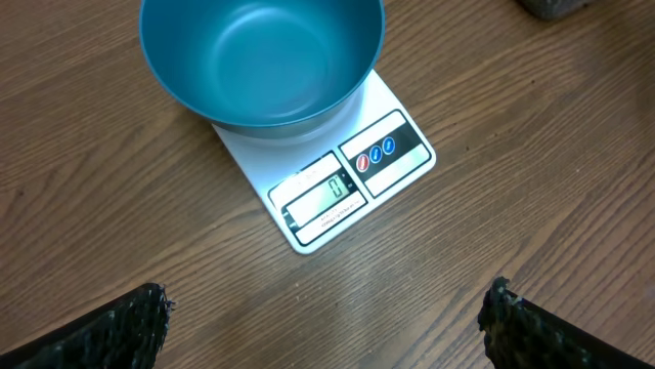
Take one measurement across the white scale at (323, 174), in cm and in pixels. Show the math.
Actual span ≈ 15.1 cm
Edge pixels: (257, 193), (398, 99)
Span in pixels = sqrt((398 - 257)^2 + (193 - 99)^2) = 169 px
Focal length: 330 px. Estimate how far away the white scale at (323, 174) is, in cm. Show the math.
Distance = focal length * actual span / span in pixels = 330 * 15.1 / 169 = 29.5 cm
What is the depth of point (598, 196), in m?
0.312
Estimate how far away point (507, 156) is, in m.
0.319
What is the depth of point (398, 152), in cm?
29.6
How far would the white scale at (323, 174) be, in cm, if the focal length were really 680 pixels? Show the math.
Distance = focal length * actual span / span in pixels = 680 * 15.1 / 169 = 60.8 cm
